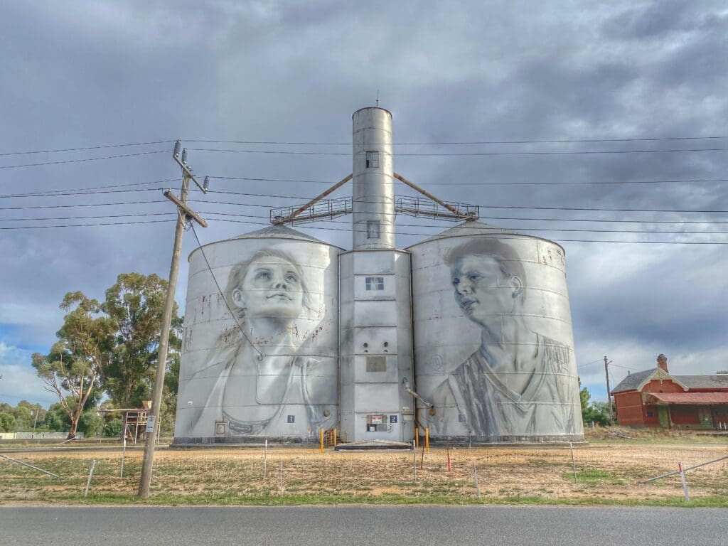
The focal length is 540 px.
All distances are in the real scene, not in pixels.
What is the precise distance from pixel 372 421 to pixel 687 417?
130 ft

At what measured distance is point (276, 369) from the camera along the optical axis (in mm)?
37125

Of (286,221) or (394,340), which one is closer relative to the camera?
(394,340)

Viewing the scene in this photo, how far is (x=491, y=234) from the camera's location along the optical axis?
39531 millimetres

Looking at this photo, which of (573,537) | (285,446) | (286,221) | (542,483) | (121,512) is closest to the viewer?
(573,537)

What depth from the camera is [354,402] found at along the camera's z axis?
37438 millimetres

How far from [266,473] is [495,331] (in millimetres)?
21309

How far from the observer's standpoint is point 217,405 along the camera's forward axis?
121 ft

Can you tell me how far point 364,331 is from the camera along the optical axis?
38.9 metres

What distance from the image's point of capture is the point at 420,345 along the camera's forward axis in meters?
39.3

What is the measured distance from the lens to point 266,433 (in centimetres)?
3606

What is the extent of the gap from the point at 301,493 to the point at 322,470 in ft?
17.4

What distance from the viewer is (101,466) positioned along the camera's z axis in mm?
25000

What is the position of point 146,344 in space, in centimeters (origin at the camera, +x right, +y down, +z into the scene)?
(-2505, 824, 6266)

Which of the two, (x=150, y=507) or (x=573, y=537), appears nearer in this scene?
(x=573, y=537)

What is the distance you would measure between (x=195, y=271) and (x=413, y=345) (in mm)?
17747

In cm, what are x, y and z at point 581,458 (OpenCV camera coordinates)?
(1050, 896, 2617)

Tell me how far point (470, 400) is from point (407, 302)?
28.0ft

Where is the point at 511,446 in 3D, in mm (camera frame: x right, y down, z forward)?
(9488, 11179, 34938)

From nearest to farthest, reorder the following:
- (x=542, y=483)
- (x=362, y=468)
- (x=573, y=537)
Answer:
(x=573, y=537) < (x=542, y=483) < (x=362, y=468)

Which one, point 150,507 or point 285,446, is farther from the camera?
point 285,446

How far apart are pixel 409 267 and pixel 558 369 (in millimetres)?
12916

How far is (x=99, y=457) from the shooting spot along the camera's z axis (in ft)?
98.1
